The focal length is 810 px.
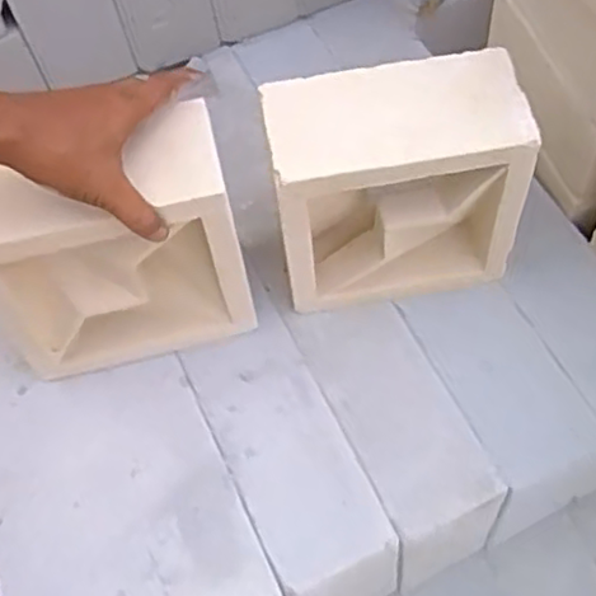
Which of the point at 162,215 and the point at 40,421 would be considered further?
the point at 40,421

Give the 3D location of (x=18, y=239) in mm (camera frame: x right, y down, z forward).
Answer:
(-192, -40, 560)

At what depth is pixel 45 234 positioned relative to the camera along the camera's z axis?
56.3cm

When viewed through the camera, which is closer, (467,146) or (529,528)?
(467,146)

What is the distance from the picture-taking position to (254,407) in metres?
0.690

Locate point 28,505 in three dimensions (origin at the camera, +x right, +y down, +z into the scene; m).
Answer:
(-0.217, 0.167, 0.667)

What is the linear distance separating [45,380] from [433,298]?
0.352 meters

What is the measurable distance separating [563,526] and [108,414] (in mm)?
460

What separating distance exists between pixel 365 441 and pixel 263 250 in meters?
0.232

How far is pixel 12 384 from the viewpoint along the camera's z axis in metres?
0.717

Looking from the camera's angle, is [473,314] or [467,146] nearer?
[467,146]

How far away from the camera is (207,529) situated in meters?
0.642

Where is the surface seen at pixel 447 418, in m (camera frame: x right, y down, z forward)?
(0.125, 0.101, 0.670)

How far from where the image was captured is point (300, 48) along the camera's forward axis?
0.905 meters

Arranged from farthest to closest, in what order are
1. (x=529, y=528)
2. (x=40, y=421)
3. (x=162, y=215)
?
(x=529, y=528)
(x=40, y=421)
(x=162, y=215)

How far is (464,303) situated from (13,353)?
400 mm

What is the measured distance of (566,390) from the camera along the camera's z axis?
2.179 ft

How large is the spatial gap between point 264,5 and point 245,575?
0.604 metres

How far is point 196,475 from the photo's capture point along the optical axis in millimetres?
665

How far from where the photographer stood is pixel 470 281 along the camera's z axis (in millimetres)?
716

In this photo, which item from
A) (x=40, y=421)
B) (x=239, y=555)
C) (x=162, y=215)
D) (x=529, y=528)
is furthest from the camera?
(x=529, y=528)

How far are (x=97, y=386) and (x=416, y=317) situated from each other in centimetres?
28.8

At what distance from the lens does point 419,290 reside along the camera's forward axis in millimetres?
731
